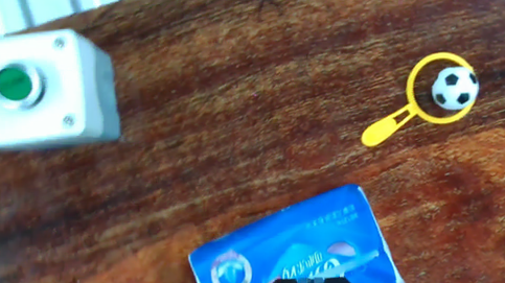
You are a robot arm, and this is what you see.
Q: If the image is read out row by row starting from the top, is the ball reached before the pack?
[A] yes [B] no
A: A
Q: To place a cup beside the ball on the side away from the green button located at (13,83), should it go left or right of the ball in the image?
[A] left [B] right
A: B
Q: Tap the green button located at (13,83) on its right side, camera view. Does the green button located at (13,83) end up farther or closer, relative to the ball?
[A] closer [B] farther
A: B
